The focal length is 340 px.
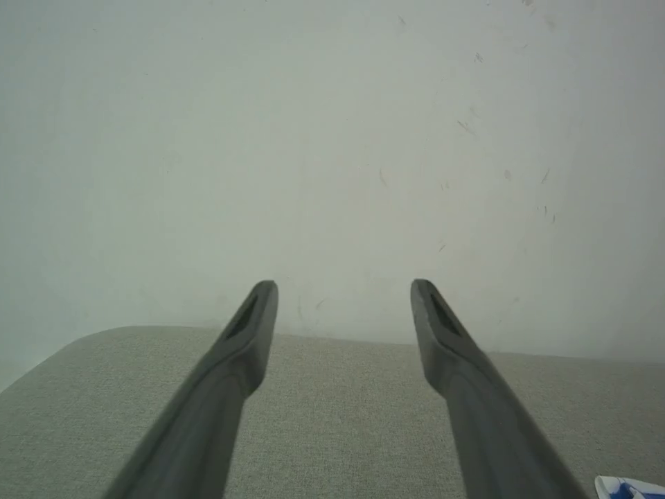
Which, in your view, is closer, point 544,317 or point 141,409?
point 141,409

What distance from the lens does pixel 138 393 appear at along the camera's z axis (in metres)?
0.362

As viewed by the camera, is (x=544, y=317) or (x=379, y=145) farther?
(x=544, y=317)

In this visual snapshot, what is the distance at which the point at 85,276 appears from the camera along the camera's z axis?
24.94 inches

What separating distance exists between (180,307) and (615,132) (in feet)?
2.599

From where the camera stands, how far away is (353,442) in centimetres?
30.3

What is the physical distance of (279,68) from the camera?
500 millimetres

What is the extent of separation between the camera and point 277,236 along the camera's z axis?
58.5cm

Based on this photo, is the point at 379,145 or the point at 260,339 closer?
the point at 260,339

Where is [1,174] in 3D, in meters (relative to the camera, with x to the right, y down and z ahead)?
(-0.555, -0.126, 0.580)

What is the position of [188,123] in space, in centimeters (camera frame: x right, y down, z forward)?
(-22.3, -19.5, 53.4)

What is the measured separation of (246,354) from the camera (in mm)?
80

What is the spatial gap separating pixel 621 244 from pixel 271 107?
24.80 inches

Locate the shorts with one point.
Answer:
(636, 488)

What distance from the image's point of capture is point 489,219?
552 mm

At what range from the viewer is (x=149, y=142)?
1.798ft

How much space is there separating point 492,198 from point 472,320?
0.226 metres

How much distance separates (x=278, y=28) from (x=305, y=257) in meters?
0.351
